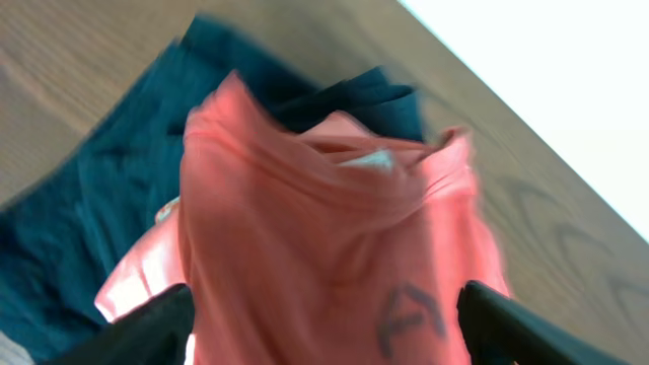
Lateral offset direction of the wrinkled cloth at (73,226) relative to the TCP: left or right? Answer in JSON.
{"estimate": "left"}
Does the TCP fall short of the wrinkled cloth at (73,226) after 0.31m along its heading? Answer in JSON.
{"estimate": false}
